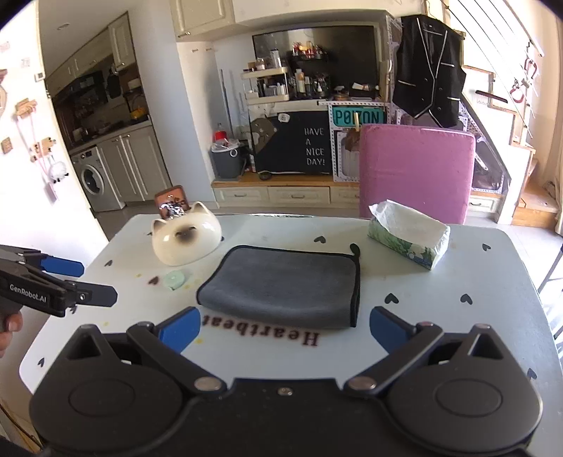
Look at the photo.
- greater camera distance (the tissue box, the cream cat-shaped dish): The cream cat-shaped dish
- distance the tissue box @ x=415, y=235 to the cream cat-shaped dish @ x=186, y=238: 48.5 centimetres
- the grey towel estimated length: 30.0 centimetres
